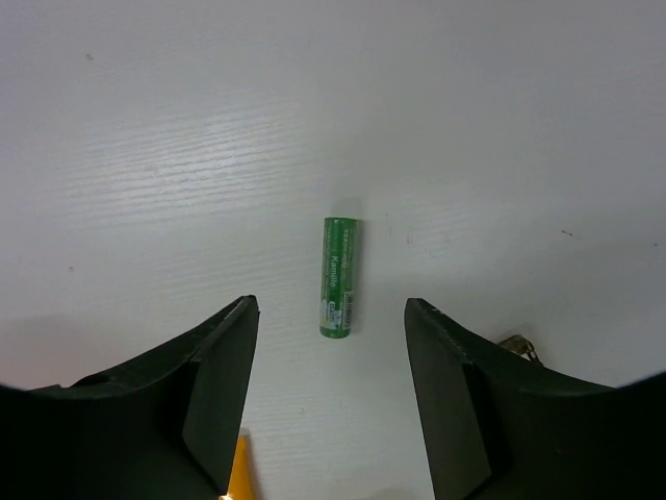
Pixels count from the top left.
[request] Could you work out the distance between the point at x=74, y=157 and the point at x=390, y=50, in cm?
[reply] The distance of the point at x=74, y=157 from the point at x=390, y=50 is about 20.2 cm.
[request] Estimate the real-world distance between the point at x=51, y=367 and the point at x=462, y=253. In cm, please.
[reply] The point at x=51, y=367 and the point at x=462, y=253 sit about 27.3 cm from each other.
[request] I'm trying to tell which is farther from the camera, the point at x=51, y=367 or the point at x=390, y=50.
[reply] Between the point at x=51, y=367 and the point at x=390, y=50, the more distant from the lens is the point at x=51, y=367.
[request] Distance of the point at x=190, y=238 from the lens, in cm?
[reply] The camera is separated from the point at x=190, y=238 by 25.0 cm.
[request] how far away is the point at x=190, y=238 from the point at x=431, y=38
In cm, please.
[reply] From the point at x=431, y=38 to the point at x=190, y=238 it is 18.0 cm.
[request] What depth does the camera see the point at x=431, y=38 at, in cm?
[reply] From the lens, the point at x=431, y=38 is about 22.5 cm away.
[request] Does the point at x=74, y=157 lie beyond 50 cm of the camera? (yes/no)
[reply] no
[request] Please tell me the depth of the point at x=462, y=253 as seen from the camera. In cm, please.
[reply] The point at x=462, y=253 has a depth from the camera of 23.5 cm.
